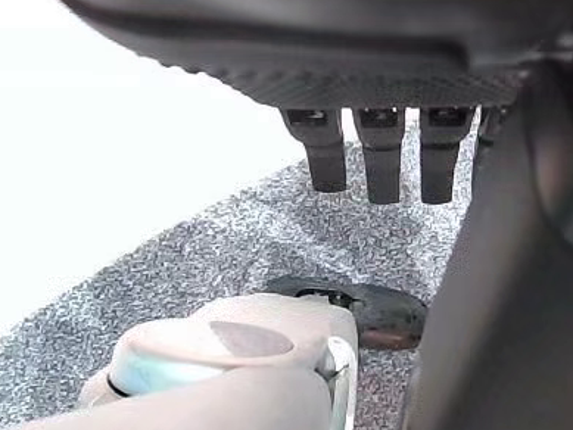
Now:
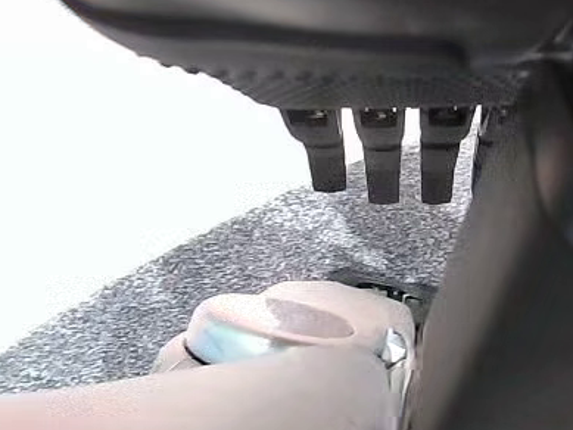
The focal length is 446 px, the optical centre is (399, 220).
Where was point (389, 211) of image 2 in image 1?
[326, 213]
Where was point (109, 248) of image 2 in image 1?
[27, 276]
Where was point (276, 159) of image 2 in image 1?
[203, 169]
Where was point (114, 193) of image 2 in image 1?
[26, 218]
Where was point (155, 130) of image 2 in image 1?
[67, 146]
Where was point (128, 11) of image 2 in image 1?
on the gripper
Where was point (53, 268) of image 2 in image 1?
out of view
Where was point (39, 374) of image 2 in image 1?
out of view
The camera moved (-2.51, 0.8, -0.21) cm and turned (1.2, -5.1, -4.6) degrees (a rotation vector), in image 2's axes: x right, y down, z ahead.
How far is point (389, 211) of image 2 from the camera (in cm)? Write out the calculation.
Match in image 1: (326, 213)
Lens distortion: small
With the camera's turn undone = (326, 213) rotated by (-1.2, 5.1, 4.6) degrees = (367, 218)
Parallax in x = 367 − 389 = -22 px
Pixels from centre = 367 − 399 = -32 px
Depth = (focal length × move right − pixels from centre × move ahead) / parallax = (446 × (-2.51) − (-32) × (-0.21)) / (-22) = (-1119.46 − 6.72) / (-22) = -1126.18 / (-22) = 51.2 cm
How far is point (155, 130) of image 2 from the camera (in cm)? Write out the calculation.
Match in image 1: (67, 146)
Lens distortion: small
With the camera's turn undone = (67, 146) rotated by (-1.2, 5.1, 4.6) degrees = (132, 136)
Parallax in x = 132 − 155 = -23 px
Pixels from centre = 132 − 399 = -267 px
Depth = (focal length × move right − pixels from centre × move ahead) / parallax = (446 × (-2.51) − (-267) × (-0.21)) / (-23) = (-1119.46 − 56.07) / (-23) = -1175.53 / (-23) = 51.1 cm
